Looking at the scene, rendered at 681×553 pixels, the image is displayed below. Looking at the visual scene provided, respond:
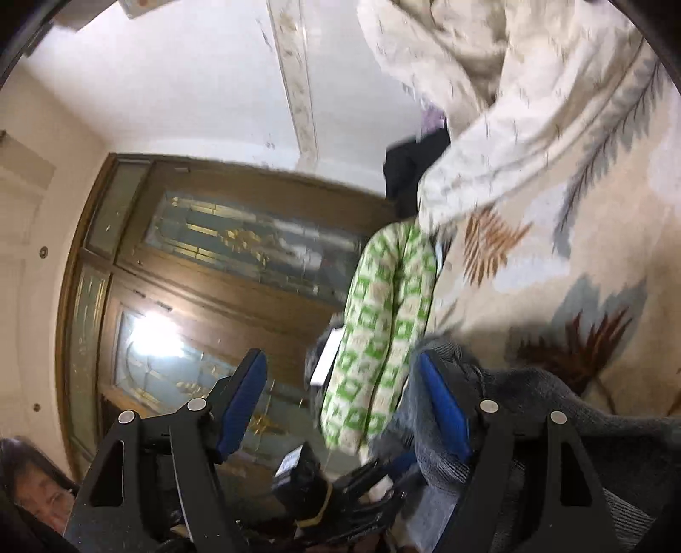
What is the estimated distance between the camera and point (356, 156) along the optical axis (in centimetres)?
110.1

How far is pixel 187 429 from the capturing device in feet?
0.197

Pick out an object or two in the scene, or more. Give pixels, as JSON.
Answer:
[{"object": "pants", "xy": [532, 409]}]

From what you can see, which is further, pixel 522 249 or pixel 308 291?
pixel 308 291

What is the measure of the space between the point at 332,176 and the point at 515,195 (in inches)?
42.50

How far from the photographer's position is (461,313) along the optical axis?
34.4 centimetres

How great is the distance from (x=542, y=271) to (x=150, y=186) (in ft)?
5.792

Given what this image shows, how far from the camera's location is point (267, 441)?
109.6 centimetres

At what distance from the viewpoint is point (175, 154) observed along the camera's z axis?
3.918 feet

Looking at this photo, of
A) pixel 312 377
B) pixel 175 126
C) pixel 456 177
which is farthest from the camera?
pixel 175 126

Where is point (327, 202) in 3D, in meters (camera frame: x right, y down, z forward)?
(-0.054, -0.393, 1.235)

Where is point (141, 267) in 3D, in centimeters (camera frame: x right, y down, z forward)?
(-108.8, -8.6, 114.1)

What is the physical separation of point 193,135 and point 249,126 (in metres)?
0.430

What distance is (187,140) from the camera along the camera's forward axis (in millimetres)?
1202

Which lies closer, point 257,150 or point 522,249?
point 522,249

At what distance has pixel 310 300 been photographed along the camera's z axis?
1.185m

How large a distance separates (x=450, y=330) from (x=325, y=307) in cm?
85.6

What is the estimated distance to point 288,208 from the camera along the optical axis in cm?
122.9
